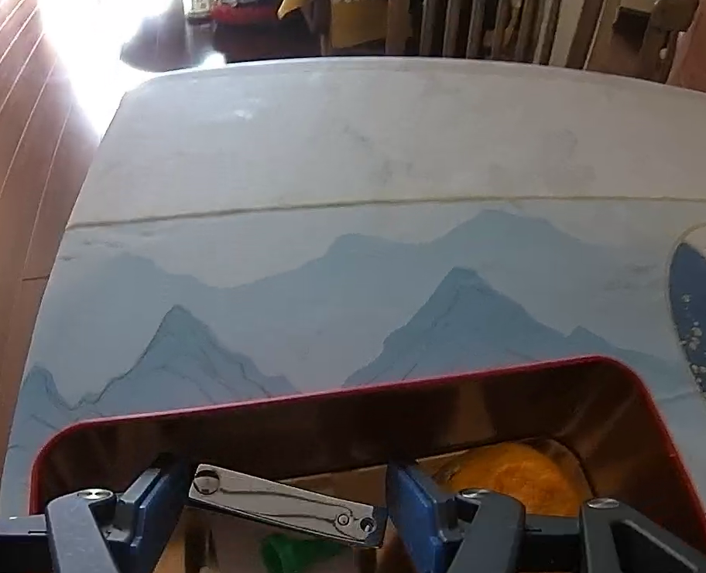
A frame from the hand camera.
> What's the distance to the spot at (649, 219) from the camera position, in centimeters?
34.2
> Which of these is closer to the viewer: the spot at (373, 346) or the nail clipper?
nail clipper
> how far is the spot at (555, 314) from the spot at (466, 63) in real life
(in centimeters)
27.4
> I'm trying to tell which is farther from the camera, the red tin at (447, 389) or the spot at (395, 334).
spot at (395, 334)
